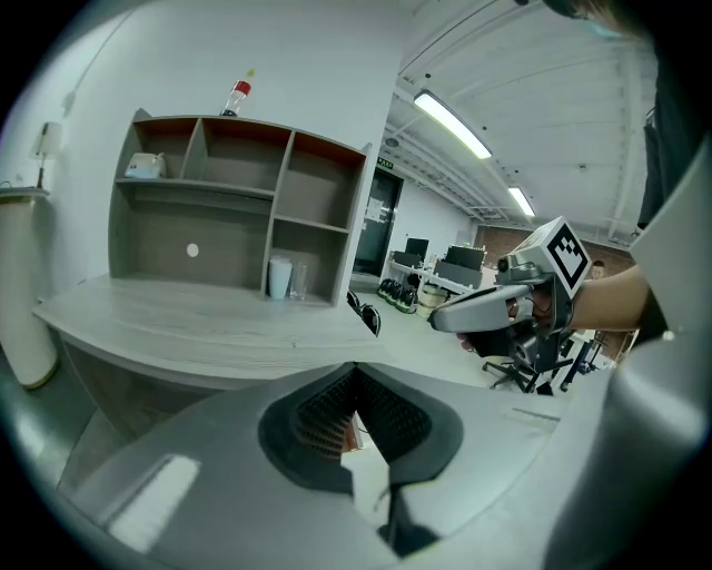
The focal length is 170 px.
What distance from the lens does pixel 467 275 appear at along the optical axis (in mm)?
2111

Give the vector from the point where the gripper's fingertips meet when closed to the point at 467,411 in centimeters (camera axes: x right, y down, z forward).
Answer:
(3.3, -0.6, -6.5)

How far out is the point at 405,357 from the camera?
1.570 metres

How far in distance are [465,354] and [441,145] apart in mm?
3261

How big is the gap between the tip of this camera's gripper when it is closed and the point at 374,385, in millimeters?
26

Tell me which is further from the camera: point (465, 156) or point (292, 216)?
point (465, 156)

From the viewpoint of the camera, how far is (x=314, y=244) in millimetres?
647

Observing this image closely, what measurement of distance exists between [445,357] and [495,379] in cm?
62.9

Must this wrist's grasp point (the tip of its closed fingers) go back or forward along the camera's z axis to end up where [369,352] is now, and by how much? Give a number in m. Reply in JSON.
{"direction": "forward", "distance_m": 0.283}

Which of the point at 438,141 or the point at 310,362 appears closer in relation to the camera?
the point at 310,362

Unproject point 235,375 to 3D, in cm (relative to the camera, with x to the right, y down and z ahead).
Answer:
(-20.0, 15.8, 22.4)

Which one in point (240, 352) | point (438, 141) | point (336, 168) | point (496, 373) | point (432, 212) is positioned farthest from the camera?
point (432, 212)

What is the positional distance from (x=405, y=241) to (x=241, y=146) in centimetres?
396.1

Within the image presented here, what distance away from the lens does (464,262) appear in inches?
88.71

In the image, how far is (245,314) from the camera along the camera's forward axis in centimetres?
41.0

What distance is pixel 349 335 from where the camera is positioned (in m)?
0.448

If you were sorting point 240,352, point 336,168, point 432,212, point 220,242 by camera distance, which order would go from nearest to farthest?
point 240,352 < point 220,242 < point 336,168 < point 432,212

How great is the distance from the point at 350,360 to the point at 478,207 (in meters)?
5.404

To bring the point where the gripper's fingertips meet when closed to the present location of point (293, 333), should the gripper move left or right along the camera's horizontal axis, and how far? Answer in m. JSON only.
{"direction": "left", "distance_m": 0.162}

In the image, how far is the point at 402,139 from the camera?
224.3 cm

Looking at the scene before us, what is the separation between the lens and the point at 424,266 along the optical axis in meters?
3.054

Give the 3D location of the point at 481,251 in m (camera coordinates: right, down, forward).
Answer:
(1.759, -0.426, 2.017)

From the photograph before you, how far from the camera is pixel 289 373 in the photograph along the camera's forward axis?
0.887 ft

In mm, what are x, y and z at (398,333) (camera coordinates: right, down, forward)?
(560, 673, 2083)

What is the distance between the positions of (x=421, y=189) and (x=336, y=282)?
4301 mm

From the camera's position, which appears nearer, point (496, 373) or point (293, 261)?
point (293, 261)

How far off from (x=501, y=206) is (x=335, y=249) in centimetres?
509.3
